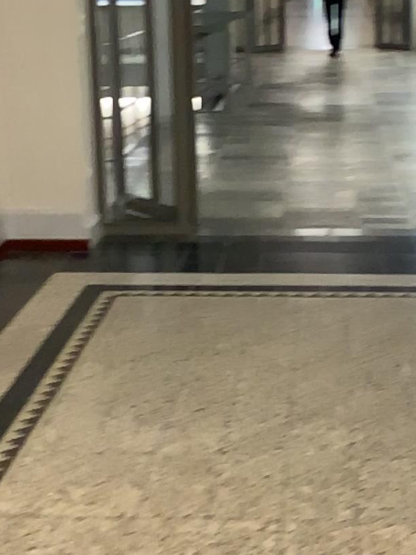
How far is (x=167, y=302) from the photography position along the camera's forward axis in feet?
15.8

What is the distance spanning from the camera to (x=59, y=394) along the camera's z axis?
383cm

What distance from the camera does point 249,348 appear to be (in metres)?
4.22

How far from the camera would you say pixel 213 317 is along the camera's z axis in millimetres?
4601

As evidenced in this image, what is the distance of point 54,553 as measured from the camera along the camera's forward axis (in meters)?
2.80

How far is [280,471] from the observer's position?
3208 mm

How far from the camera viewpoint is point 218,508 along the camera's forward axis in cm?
301
